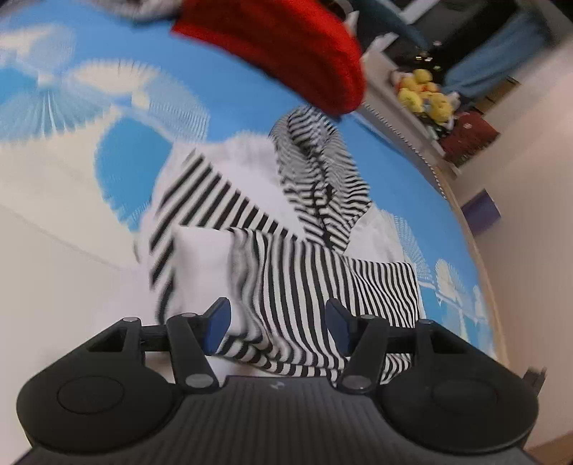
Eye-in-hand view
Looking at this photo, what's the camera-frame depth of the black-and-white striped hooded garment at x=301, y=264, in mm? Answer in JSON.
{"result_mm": 332}
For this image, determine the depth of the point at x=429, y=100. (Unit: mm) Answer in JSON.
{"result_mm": 1136}
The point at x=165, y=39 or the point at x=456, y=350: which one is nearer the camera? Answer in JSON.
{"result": "point at x=456, y=350"}
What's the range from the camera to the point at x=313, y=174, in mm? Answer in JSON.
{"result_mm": 459}
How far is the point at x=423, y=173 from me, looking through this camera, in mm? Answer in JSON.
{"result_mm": 1105}
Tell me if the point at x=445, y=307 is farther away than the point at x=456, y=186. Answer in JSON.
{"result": false}
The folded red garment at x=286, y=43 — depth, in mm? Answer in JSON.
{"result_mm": 543}
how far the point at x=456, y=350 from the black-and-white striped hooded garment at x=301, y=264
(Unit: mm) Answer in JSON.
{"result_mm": 265}
